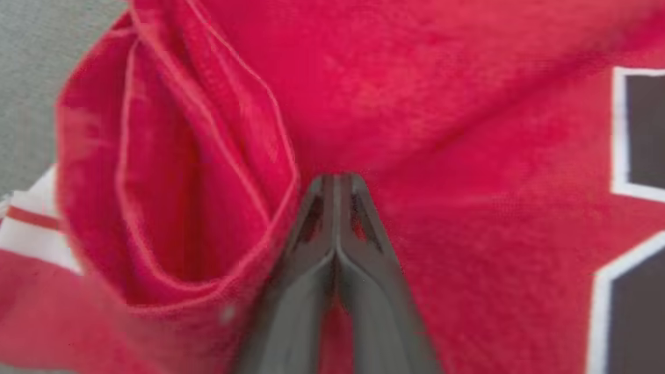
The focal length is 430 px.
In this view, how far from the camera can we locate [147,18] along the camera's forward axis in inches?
4.77

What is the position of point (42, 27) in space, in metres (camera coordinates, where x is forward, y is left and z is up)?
(0.187, 0.124, 0.069)

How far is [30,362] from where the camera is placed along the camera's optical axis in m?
0.134

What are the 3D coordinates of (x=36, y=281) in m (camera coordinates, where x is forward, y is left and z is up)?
(0.137, 0.091, -0.029)

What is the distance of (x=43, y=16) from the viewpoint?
0.622 feet

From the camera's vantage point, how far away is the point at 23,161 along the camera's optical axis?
0.165 m

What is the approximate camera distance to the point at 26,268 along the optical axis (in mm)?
138

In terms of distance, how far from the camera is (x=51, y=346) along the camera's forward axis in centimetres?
13.0

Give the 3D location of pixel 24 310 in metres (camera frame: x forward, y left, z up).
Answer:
(0.136, 0.095, -0.038)

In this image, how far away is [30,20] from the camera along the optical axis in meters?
0.191

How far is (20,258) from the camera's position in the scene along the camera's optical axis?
0.138m

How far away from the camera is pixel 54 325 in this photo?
5.12 inches
